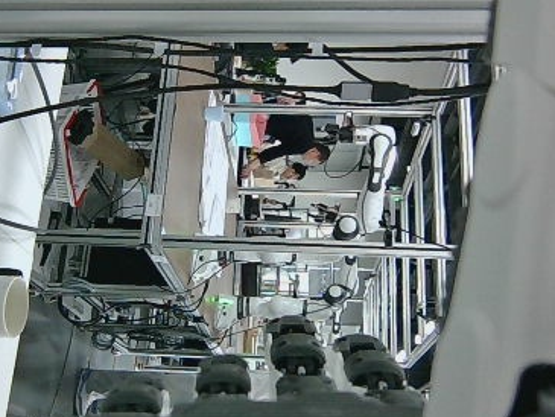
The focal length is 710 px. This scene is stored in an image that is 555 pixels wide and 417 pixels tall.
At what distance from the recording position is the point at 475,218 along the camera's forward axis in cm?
9.1

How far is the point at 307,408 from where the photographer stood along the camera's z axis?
111mm

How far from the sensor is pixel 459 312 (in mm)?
91

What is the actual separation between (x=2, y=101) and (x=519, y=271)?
88.0 cm

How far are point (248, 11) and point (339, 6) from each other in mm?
71

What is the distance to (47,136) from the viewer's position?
4.223 ft

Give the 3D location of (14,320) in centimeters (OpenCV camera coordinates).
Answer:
(-36.4, 15.5, 95.7)

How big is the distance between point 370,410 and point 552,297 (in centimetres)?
4.0

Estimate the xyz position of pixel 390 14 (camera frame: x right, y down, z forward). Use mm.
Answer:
(87, -150, 554)

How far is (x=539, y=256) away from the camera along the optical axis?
82 mm

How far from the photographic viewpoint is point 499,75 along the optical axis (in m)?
0.093

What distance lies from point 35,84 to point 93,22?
2.212 feet

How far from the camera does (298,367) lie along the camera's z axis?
0.196 metres

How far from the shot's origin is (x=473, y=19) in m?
0.552

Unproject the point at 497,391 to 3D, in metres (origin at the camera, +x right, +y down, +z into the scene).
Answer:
(0.026, 0.022, 0.085)

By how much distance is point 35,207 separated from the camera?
1.240 meters

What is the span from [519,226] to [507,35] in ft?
0.081
